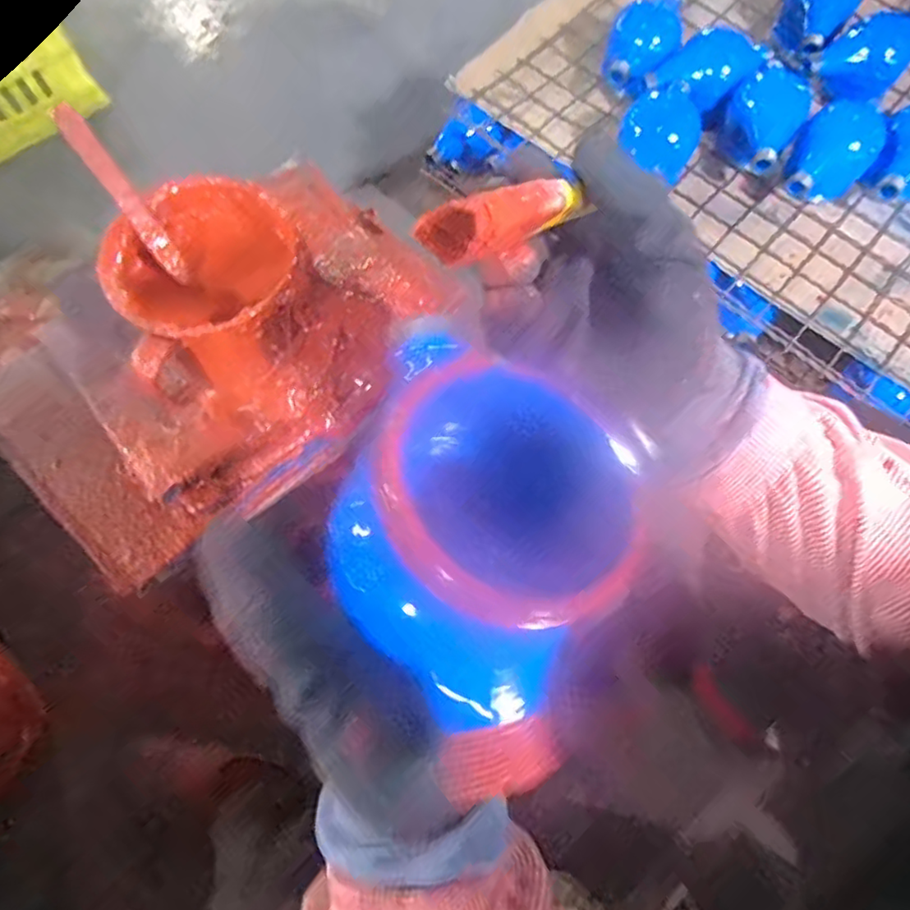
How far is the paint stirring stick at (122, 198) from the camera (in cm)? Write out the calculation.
Endpoints: (58, 106), (188, 284)
Actual span ≈ 16.0 cm
Apparent span = √((188 - 58)² + (284 - 106)²) = 220 px
Focal length ≈ 600 px
Depth = focal length · actual span / apparent span = 600 · 16.0 / 220 = 43.6 cm
